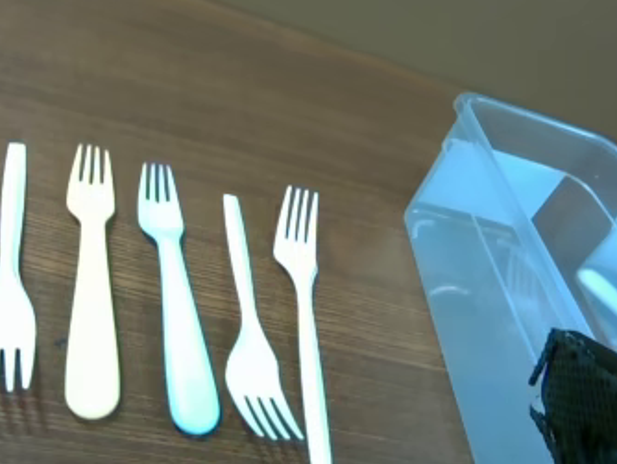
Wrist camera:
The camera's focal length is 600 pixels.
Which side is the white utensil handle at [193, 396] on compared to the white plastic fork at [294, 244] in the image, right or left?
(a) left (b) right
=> a
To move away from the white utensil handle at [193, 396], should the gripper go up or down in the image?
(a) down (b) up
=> b
